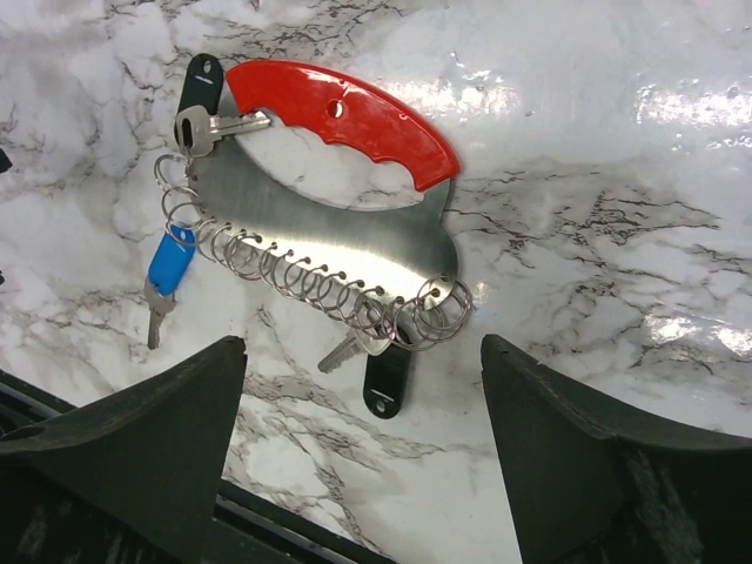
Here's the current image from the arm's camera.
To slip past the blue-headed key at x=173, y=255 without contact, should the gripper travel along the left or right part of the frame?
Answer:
right
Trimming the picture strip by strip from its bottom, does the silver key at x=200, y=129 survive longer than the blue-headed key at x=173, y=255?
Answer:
yes
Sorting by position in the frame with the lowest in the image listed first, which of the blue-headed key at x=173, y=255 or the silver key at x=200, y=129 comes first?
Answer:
the blue-headed key
